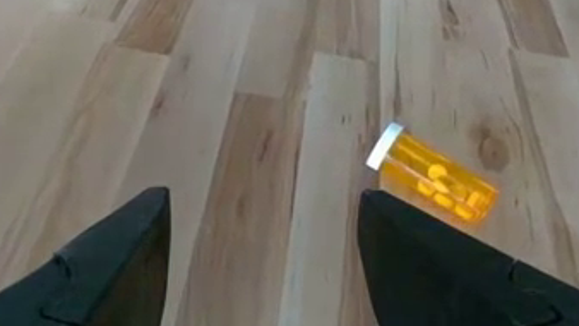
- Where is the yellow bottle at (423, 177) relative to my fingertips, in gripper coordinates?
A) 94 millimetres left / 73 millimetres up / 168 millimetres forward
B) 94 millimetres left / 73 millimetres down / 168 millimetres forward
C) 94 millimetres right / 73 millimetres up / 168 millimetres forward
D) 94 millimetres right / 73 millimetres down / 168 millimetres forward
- D)
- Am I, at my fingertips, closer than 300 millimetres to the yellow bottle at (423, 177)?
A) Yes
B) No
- A)
